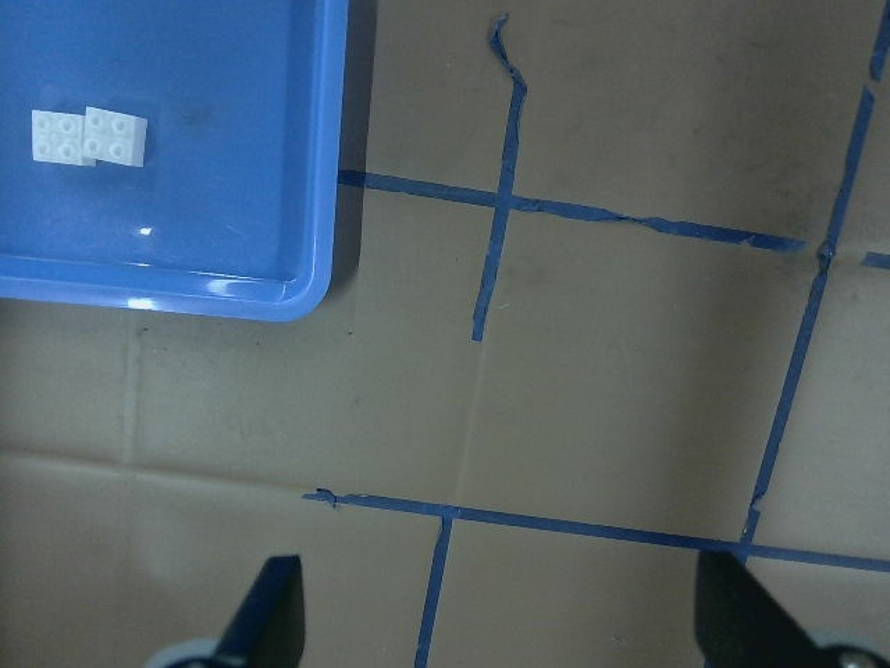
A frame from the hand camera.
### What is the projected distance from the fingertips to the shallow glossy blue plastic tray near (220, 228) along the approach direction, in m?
0.306 m ahead.

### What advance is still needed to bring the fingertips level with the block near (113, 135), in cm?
Close to 27.8 cm.

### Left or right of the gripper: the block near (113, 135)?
Should be left.

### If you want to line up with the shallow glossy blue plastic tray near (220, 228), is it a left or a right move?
Going by the photo, left.

